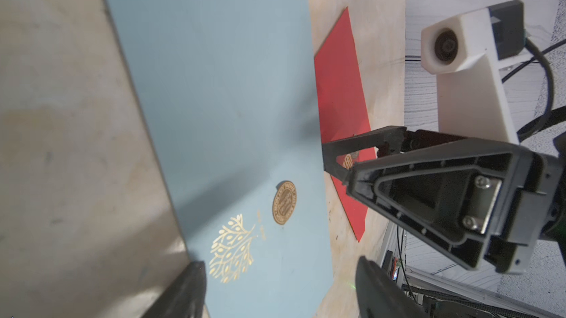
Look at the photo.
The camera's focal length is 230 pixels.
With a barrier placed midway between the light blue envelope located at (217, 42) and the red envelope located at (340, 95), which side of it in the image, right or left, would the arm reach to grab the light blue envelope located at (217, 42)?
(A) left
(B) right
(A) left
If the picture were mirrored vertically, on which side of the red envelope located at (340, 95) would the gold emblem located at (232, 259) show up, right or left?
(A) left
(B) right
(A) left
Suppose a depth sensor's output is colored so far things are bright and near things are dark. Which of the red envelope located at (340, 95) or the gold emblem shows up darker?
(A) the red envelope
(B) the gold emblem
(B) the gold emblem
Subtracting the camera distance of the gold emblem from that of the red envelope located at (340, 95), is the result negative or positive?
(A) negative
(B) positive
(B) positive
